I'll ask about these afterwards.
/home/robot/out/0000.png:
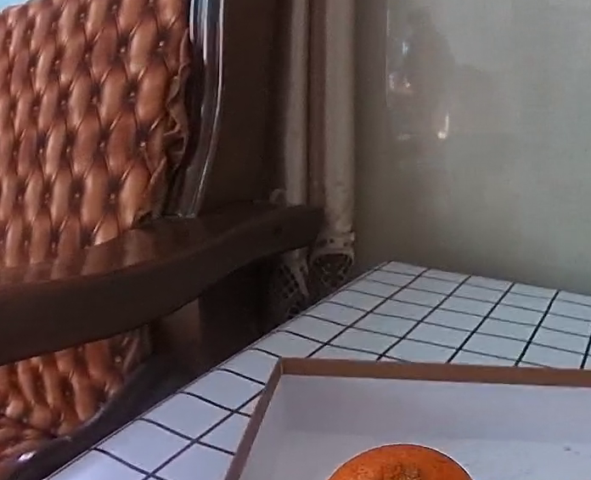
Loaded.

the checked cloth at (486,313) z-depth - 55.1 cm.
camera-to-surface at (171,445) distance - 35.0 cm.
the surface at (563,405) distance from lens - 32.6 cm.
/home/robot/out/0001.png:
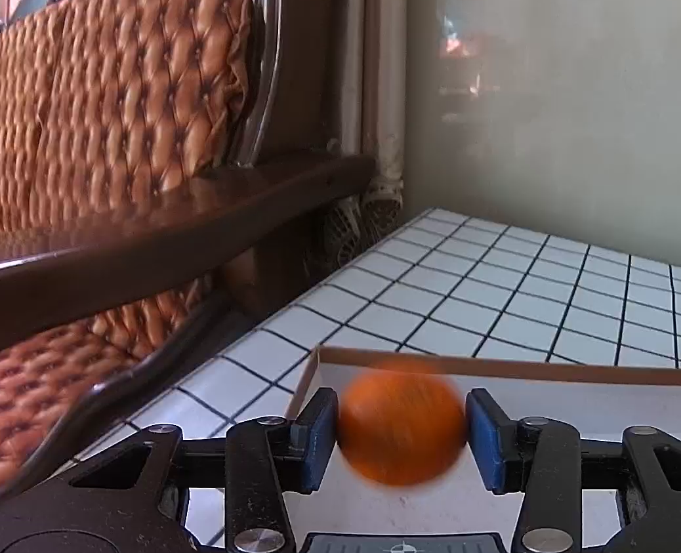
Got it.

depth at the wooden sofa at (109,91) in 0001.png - 58.0 cm.
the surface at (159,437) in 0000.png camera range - 36.0 cm.
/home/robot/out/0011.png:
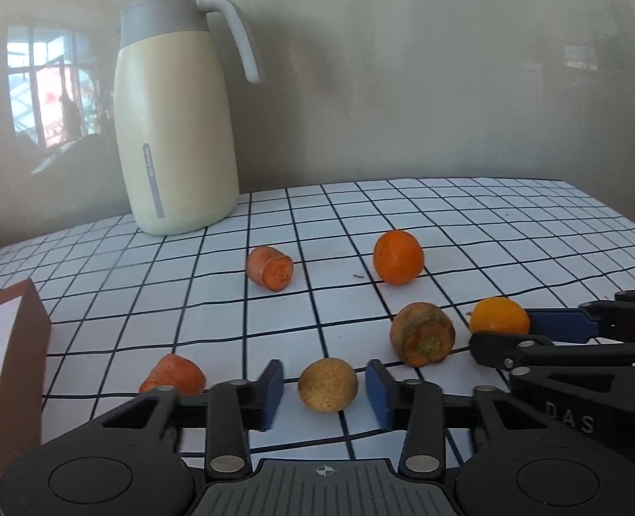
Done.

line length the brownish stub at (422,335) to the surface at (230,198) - 27.6 cm.
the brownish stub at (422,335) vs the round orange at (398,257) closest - The brownish stub.
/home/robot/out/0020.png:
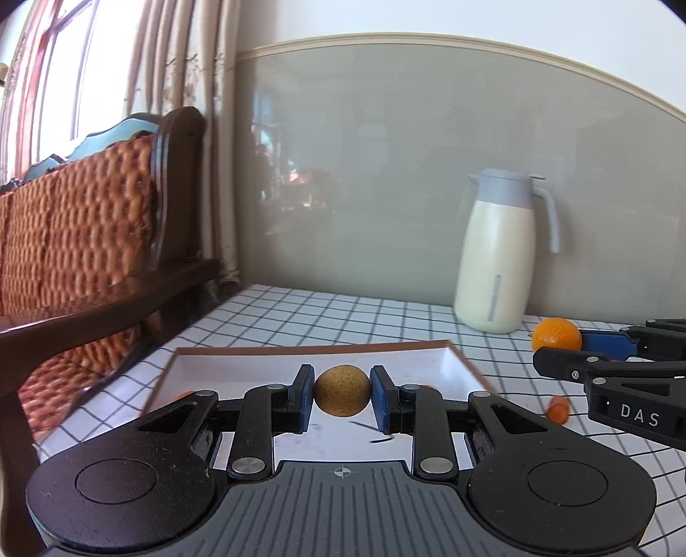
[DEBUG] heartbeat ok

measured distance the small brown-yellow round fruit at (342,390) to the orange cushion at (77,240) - 80.2 cm.
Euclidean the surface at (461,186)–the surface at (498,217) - 15.3 cm.
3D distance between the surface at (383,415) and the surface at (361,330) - 41.6 cm.
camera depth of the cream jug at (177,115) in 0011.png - 28.7 cm.
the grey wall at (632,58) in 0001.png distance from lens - 42.8 cm.
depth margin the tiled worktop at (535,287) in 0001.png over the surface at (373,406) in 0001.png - 27.8 cm.
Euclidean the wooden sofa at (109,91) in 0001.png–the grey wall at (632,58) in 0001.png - 64.6 cm.
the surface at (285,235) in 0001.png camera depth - 50.7 cm.
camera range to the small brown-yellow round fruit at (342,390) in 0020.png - 12.7 cm.
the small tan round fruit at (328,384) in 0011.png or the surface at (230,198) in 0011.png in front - The small tan round fruit at (328,384) in 0011.png.
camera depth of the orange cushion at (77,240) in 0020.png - 57.2 cm.
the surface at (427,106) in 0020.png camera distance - 54.3 cm.
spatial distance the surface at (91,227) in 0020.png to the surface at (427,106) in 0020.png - 78.0 cm.
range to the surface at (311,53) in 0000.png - 70.8 cm.
